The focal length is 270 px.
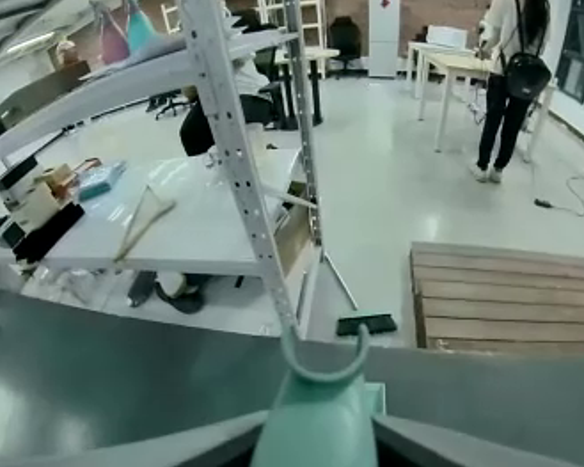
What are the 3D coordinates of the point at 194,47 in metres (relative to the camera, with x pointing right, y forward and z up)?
(-0.132, 0.325, 0.249)

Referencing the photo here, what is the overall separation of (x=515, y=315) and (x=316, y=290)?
87.1 centimetres

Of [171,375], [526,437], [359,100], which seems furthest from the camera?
[359,100]

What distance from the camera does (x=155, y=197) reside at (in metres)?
0.908

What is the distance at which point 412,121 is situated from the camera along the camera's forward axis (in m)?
2.747

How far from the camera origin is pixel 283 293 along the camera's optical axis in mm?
656

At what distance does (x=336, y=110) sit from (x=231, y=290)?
9.302 feet

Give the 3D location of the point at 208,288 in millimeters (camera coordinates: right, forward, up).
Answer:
(-367, 1138, -232)

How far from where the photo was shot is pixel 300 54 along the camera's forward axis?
0.787m

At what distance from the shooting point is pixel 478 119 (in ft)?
9.014

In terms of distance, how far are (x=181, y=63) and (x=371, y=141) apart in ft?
7.717

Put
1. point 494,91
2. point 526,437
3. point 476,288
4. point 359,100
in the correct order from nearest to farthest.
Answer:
point 526,437, point 476,288, point 494,91, point 359,100

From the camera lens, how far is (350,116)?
300.1 centimetres

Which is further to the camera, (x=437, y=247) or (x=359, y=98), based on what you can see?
(x=359, y=98)

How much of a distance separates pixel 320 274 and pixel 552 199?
1.919 meters

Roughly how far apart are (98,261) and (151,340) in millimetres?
312

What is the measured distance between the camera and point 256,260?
0.591m

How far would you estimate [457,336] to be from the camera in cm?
78.6

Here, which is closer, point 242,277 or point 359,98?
point 242,277

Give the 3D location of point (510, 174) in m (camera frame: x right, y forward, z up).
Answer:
(1.766, 1.803, 0.553)

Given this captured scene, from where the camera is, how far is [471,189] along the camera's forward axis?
5.583 ft

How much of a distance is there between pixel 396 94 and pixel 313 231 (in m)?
3.356

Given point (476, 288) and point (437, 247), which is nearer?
point (476, 288)
